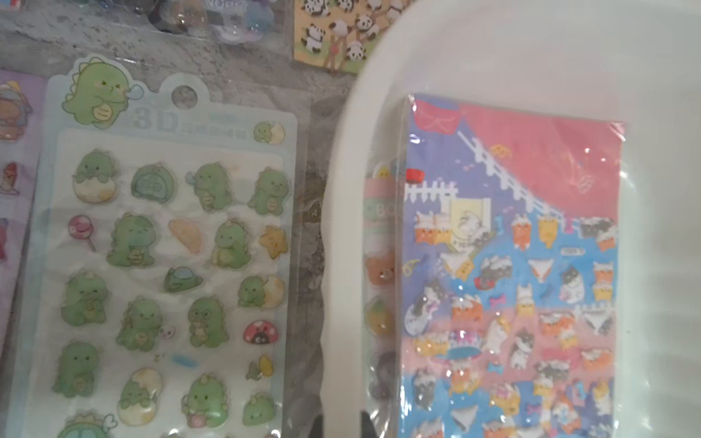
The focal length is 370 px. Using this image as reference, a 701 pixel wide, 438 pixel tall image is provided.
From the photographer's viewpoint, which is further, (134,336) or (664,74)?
(134,336)

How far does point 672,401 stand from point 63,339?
0.225 meters

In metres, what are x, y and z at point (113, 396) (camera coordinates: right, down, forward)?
(-0.087, 0.061, 0.136)

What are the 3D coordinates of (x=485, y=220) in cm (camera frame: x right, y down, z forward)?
(4.8, 0.1, 13.4)

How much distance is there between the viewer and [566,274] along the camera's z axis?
0.143 meters

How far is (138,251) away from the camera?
5.62 inches

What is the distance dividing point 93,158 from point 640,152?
0.215 m

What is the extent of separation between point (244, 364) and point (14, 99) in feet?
0.417

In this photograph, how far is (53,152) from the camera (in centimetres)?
13.8

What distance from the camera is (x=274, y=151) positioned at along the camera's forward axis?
16.2 centimetres

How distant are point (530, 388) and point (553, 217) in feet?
0.195

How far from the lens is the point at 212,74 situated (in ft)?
0.516

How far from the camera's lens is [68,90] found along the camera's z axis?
0.141 metres

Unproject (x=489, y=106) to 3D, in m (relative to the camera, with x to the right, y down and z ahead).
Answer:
(0.048, -0.037, 0.132)

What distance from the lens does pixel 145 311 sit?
5.56 inches

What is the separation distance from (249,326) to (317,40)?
4.81 inches

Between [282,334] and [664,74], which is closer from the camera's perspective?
[664,74]

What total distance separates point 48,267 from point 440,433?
0.150 m

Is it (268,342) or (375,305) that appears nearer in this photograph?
(375,305)

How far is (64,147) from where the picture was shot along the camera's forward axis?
139 mm

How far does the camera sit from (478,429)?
0.435 ft
